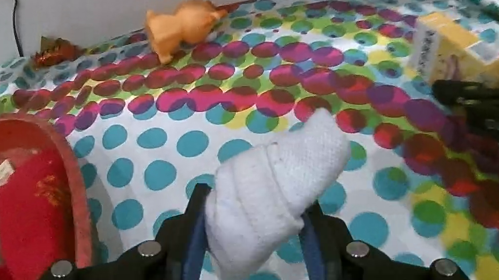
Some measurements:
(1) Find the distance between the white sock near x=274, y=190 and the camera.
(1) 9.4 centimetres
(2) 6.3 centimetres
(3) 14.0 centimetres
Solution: 1
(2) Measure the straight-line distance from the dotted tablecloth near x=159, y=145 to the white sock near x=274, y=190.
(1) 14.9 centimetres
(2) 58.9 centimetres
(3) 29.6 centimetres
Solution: 1
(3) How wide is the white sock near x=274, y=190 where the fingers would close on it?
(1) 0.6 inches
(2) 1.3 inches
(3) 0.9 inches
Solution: 2
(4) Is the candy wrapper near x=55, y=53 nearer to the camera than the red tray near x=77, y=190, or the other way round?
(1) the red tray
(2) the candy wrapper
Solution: 1
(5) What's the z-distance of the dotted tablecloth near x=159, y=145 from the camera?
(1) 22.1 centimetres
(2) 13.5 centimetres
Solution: 1
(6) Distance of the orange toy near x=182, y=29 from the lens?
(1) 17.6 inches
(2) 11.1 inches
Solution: 2
